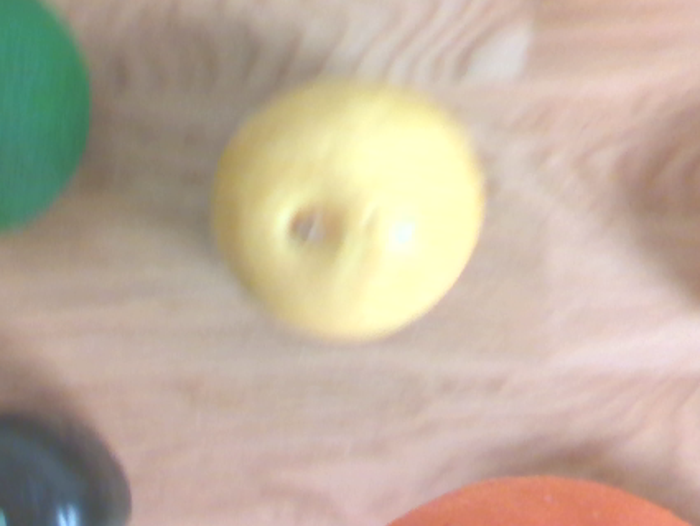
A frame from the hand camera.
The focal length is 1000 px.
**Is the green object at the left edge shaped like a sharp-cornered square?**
No, the visible part of the green object has a rounded edge.

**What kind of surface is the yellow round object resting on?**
A wood-grain surface

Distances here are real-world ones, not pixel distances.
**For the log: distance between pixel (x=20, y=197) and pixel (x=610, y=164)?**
18.5 cm

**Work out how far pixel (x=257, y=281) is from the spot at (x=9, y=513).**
9.7 cm

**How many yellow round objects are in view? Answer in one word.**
One

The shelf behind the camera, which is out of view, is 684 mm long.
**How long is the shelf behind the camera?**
The shelf behind the camera is 684 mm long.

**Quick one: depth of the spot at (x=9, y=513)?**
28.7 cm

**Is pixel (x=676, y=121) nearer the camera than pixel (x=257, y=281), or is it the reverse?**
pixel (x=257, y=281)

